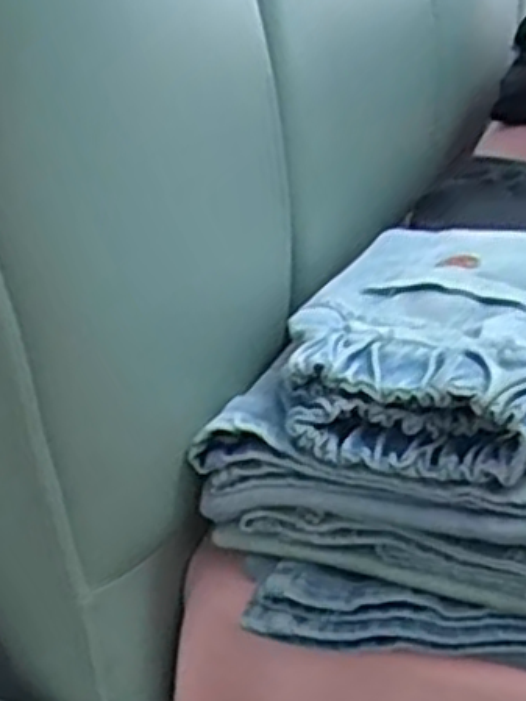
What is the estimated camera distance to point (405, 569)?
1.479ft

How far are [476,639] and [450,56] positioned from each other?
0.495m

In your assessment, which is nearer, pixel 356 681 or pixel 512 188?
pixel 356 681

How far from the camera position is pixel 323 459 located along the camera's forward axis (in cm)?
44.1

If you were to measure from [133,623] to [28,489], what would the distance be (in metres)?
0.106

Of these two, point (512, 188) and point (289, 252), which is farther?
point (512, 188)

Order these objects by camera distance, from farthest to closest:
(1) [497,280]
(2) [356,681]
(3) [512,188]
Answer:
(3) [512,188] → (1) [497,280] → (2) [356,681]

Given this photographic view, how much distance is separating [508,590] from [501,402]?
0.090 m

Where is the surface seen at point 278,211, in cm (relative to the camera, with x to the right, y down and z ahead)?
(0.9, -7.2, 55.8)

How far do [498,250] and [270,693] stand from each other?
281mm

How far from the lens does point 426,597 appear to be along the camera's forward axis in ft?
1.468

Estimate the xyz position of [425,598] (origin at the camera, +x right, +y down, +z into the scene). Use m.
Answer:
(0.074, 0.113, 0.448)

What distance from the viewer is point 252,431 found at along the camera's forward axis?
46.1 centimetres

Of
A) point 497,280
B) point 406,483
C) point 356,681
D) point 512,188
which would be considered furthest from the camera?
point 512,188

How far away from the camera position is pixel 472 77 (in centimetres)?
83.0

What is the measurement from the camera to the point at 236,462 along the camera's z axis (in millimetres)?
473

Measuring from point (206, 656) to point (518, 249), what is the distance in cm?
29.0

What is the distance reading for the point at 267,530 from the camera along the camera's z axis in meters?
0.479

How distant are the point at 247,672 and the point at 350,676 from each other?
61 millimetres

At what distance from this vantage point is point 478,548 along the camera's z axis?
1.404 ft

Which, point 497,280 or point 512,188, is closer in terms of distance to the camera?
point 497,280

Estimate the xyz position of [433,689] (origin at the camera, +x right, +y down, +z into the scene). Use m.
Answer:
(0.080, 0.158, 0.453)

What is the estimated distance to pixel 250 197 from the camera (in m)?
0.554
